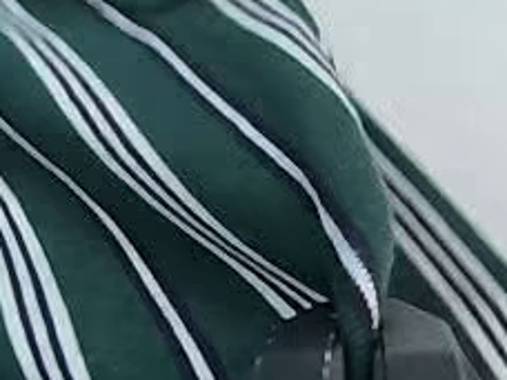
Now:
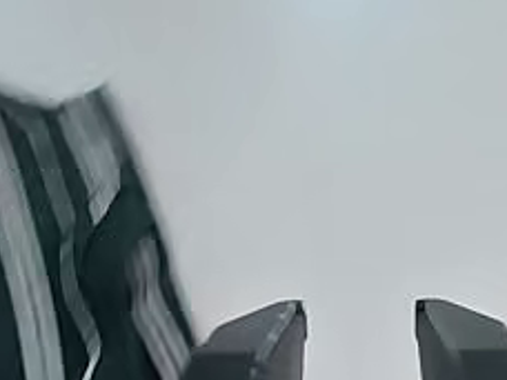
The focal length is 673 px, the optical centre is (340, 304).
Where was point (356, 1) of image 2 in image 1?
out of view
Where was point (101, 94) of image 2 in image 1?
out of view
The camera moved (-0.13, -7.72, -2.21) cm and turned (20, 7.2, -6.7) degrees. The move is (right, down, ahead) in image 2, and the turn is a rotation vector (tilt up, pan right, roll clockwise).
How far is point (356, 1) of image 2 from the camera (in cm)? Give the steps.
Same point in image 1: out of view, so can't triangulate
Depth ≈ 32.9 cm
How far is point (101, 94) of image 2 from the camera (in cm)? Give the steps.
Same point in image 1: out of view, so can't triangulate
Depth ≈ 30.0 cm
